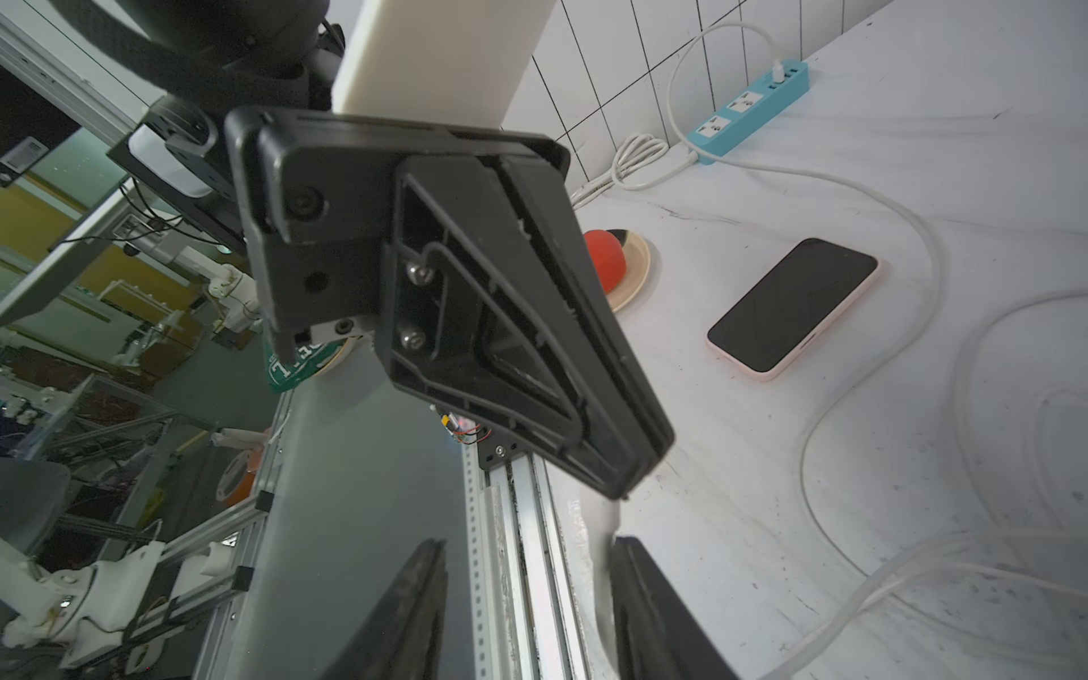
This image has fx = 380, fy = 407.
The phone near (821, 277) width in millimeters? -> I'd estimate 78 mm.
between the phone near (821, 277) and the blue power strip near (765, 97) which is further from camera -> The blue power strip, by depth.
